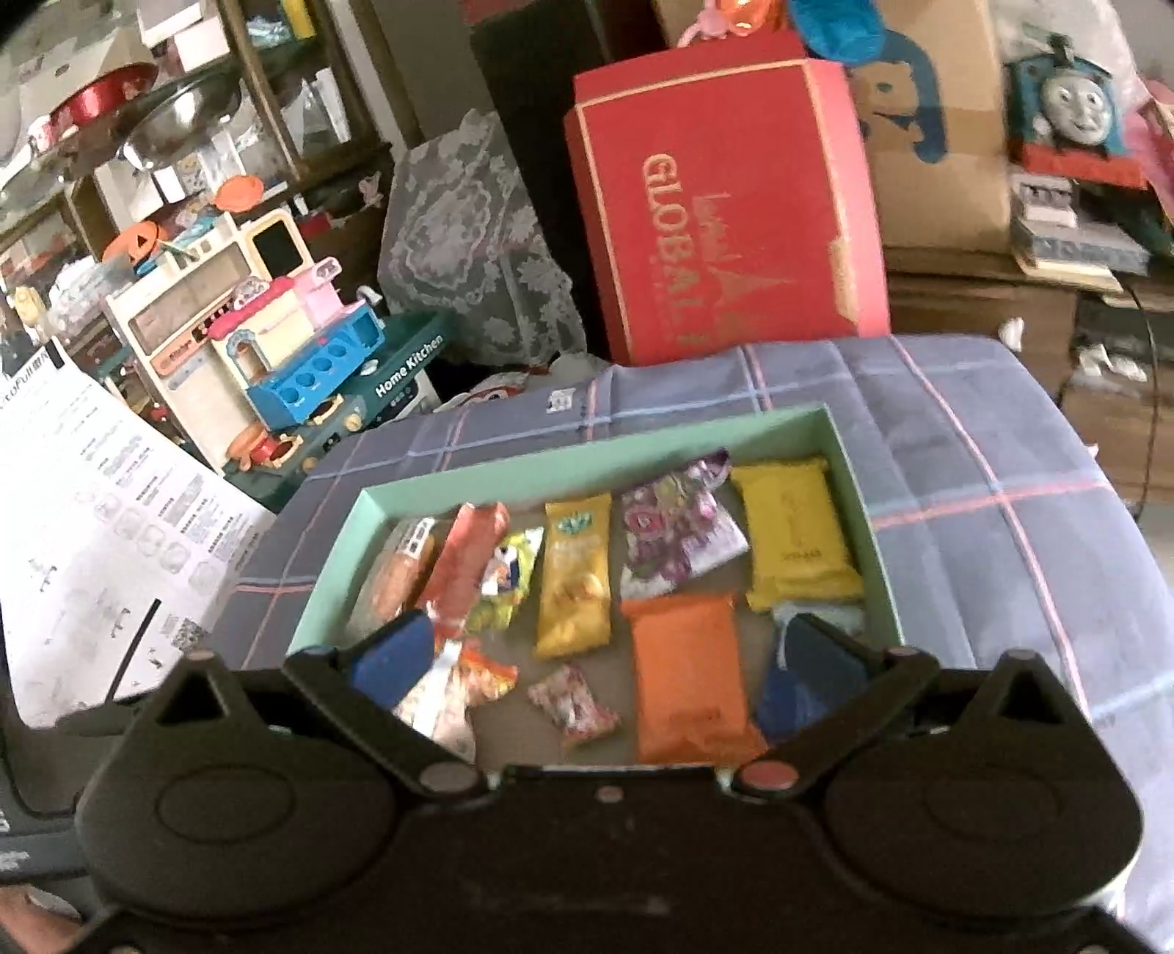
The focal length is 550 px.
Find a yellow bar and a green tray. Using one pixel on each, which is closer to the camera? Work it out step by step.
Yellow bar: pixel (577, 580), depth: about 35.1 cm
Green tray: pixel (843, 472), depth: about 31.5 cm
Depths: 31.5 < 35.1
Answer: green tray
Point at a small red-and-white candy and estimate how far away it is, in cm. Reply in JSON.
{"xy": [573, 701], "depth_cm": 29.2}
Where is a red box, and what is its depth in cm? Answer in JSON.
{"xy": [727, 206], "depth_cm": 53.4}
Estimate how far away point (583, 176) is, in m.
0.57
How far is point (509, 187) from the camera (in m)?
0.90
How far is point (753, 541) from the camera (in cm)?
32.5
